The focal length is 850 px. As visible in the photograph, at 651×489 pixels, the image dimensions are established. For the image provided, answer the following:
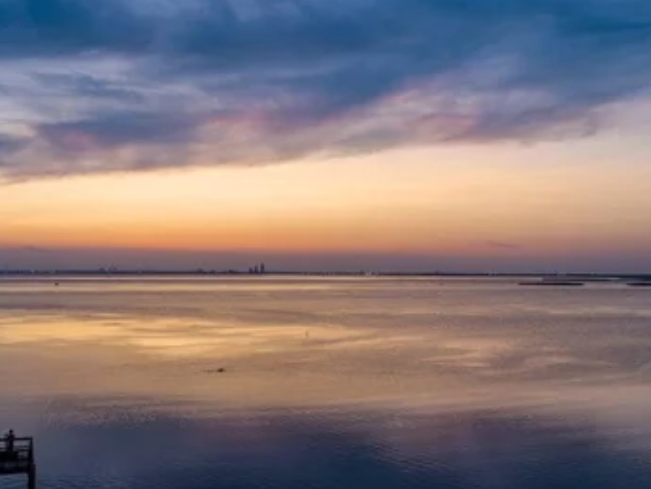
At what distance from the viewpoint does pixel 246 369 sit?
69.9 meters

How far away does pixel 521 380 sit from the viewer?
6331 centimetres

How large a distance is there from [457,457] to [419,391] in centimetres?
1881

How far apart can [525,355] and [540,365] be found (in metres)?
6.93

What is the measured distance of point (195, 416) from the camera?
49147mm

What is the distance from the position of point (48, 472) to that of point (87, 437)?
6.83 m

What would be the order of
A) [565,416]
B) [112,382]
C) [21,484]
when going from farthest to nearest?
[112,382], [565,416], [21,484]

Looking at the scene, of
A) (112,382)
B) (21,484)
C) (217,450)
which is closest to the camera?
(21,484)

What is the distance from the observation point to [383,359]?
75925 mm

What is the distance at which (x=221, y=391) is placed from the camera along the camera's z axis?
190 ft

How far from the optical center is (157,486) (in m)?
34.2

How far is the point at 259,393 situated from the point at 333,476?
22.2 m

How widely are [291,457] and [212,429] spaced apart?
7.88 m

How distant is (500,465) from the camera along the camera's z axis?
124 ft

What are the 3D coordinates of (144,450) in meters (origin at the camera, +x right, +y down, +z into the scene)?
(-8.80, 10.01, 40.23)

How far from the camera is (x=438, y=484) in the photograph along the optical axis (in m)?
34.8

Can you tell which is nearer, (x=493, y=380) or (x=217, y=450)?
(x=217, y=450)

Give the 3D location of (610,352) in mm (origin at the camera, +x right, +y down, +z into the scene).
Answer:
(26757, 10227, 81584)

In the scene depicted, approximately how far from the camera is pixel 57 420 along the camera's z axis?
4715 centimetres

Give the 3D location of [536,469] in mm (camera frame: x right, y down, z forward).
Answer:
(9167, 9801, 37188)

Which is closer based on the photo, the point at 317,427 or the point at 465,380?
the point at 317,427

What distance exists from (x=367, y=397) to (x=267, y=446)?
605 inches

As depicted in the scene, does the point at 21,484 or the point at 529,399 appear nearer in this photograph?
the point at 21,484
